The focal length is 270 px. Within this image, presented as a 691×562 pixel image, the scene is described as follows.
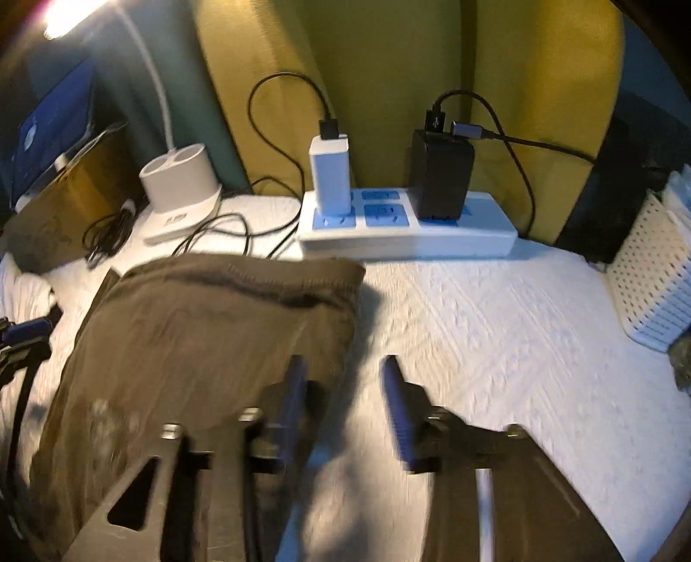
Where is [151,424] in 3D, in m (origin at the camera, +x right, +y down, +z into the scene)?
(-0.109, 0.074, 0.109)

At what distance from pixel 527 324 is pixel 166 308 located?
26.1cm

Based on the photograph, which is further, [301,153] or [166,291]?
[301,153]

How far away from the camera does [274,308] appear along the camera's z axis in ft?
0.534

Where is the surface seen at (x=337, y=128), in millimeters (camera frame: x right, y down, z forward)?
(-4, -127, 176)

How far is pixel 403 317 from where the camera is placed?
175 mm

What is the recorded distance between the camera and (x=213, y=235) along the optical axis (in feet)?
0.795

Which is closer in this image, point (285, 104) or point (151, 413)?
point (151, 413)

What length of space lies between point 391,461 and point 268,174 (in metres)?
0.288

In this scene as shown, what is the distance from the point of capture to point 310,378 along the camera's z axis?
0.426 ft

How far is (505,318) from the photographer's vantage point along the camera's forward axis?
167mm

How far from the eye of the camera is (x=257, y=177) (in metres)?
0.278

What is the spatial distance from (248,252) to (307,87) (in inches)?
5.83

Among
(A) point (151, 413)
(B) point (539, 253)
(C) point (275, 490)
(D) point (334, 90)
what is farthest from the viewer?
(B) point (539, 253)

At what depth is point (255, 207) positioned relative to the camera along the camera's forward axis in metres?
0.268

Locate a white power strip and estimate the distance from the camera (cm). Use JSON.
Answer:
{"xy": [405, 225], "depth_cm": 19.5}

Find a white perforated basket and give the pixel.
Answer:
(656, 277)

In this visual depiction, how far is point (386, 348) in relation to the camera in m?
0.162

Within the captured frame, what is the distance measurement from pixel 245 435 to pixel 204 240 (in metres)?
0.227
